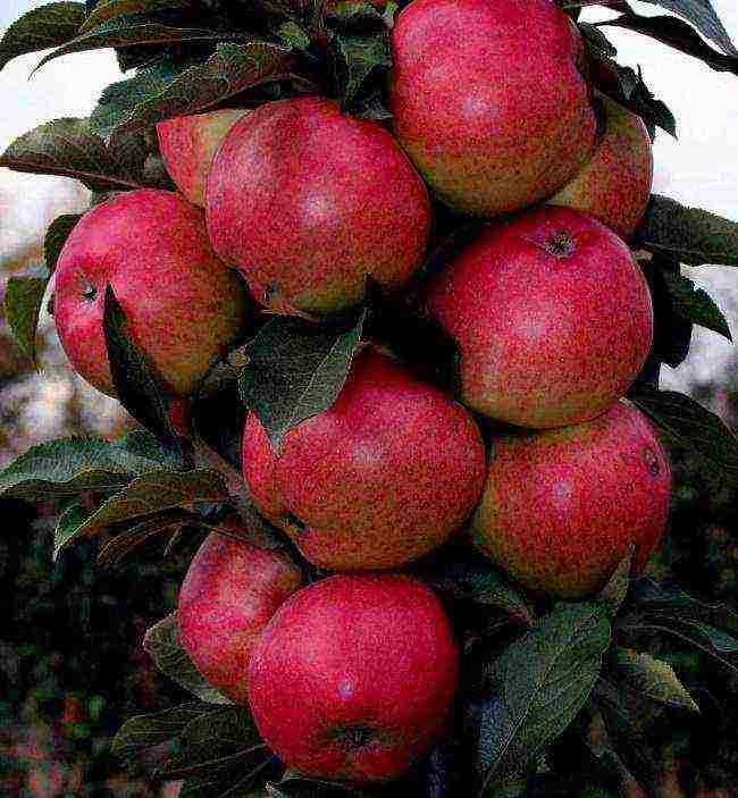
Would the russeted apple located at (370, 471) go between two walls 20 cm apart? yes
how far apart the russeted apple located at (370, 471) and the green leaf located at (136, 36) I'd say 16.7 cm.
